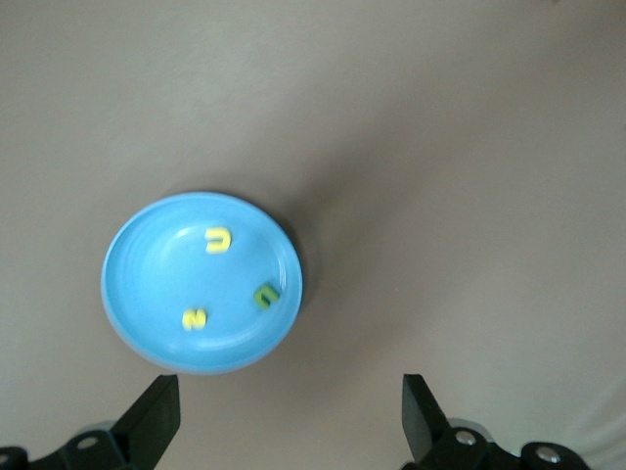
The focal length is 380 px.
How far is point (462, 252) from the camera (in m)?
0.445
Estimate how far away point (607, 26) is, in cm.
39.2
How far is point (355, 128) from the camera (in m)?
0.384
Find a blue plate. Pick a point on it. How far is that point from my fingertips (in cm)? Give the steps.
Where the fingertips would meet: pixel (292, 382), depth ≈ 16.4 cm
Blue plate: pixel (202, 271), depth ≈ 39.9 cm
Forward = object depth - fingertip depth = 39.9 - 16.4 = 23.5 cm
Right of the fingertips ≈ -10.9 cm
Down from the fingertips ≈ -2.8 cm
Total distance = √(forward² + right² + down²) = √(23.5² + (-10.9)² + (-2.8)²) = 26.1 cm
